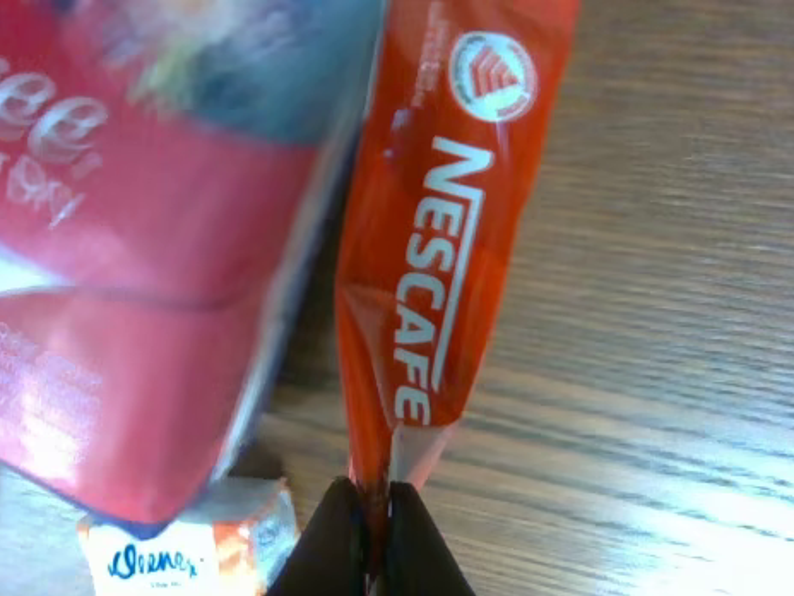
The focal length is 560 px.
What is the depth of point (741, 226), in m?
0.118
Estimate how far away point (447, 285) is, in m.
0.123
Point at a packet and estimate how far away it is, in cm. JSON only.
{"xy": [473, 57], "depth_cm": 11.3}
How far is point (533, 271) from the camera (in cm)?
13.1
